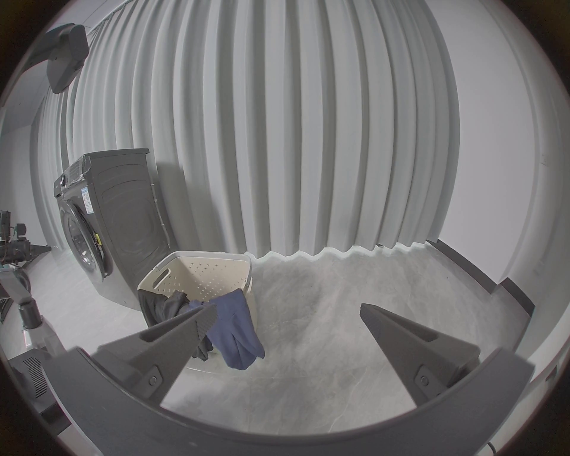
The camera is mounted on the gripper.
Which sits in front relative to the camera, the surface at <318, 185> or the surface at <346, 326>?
the surface at <346, 326>
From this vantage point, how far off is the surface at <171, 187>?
0.886 metres
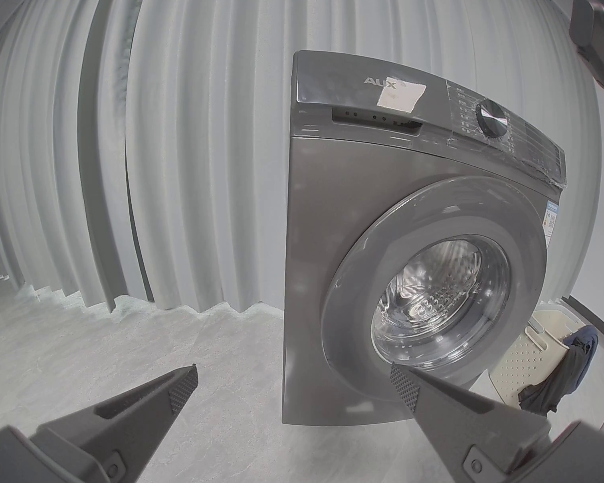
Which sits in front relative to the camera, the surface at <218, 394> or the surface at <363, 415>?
the surface at <363, 415>
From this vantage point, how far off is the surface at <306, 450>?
0.406 metres
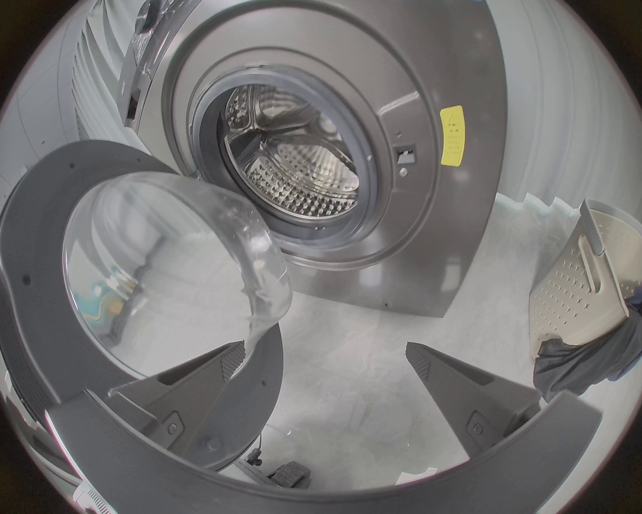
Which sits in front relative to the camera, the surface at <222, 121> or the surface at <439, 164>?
the surface at <439, 164>
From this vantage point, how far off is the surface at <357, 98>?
0.122 metres
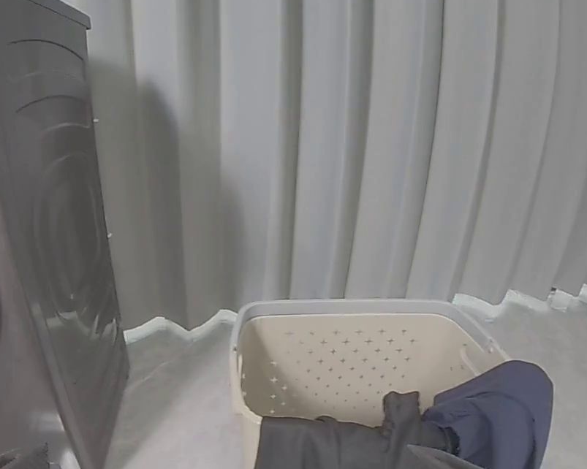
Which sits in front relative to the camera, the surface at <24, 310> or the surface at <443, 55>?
the surface at <24, 310>
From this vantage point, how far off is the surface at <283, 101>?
0.889 metres
